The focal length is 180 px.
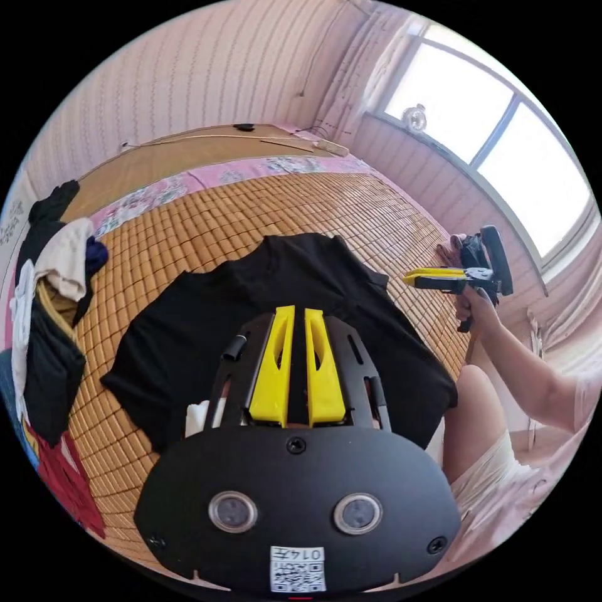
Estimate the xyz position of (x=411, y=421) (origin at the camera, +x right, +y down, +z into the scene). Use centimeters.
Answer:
(22.8, 24.1, 28.5)

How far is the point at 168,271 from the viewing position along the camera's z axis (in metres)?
0.311

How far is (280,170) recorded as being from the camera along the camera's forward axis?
60.9cm

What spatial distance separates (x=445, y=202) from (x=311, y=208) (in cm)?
151.5

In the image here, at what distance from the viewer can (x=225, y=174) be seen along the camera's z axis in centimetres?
52.0

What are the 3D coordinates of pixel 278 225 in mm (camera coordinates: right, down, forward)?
(-67, -220, 443)

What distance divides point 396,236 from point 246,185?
57.7 cm

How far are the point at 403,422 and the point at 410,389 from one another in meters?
0.075

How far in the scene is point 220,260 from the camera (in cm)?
35.3

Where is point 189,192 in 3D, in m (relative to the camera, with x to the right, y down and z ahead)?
(-0.370, -0.373, 0.433)

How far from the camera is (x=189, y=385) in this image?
236 millimetres

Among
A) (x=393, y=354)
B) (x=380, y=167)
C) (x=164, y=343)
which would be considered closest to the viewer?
(x=164, y=343)

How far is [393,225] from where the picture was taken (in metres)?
0.619

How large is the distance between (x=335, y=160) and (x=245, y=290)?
104.9 centimetres

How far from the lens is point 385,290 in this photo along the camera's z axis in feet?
1.374

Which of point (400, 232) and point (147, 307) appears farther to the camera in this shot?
point (400, 232)

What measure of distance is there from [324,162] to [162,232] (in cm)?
88.6

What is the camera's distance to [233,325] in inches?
11.82

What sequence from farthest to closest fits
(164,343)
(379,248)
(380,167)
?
(380,167) > (379,248) > (164,343)

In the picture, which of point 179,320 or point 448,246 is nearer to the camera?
point 179,320

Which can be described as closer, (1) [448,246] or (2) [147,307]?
(2) [147,307]

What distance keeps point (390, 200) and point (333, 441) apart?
1011mm

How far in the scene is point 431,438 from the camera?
0.903ft
